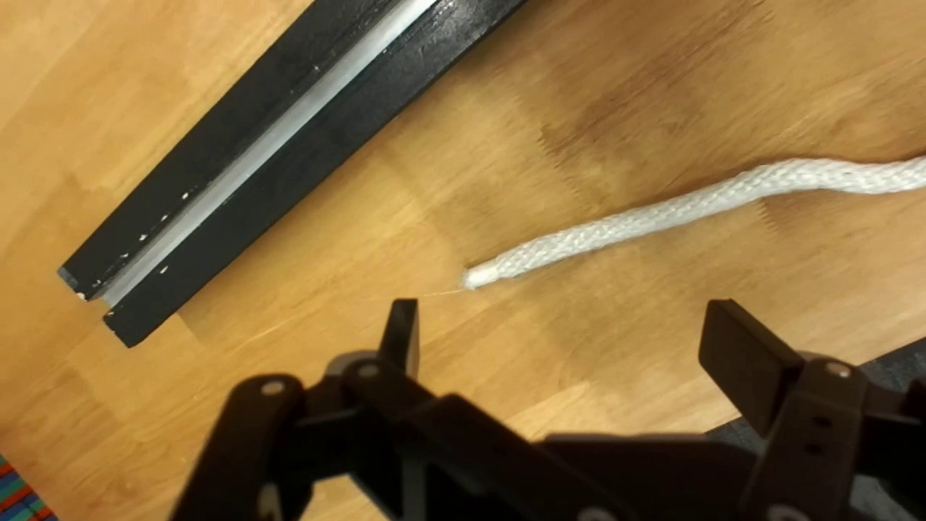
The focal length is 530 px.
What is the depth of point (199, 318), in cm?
40.6
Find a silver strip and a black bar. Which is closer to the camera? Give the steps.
Silver strip: at (233, 181), depth ≈ 30.7 cm
Black bar: at (429, 48), depth ≈ 26.2 cm
Compare the depths: 26.2 < 30.7
Closer to the camera: black bar
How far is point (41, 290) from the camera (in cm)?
42.9
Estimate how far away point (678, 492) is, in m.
0.08
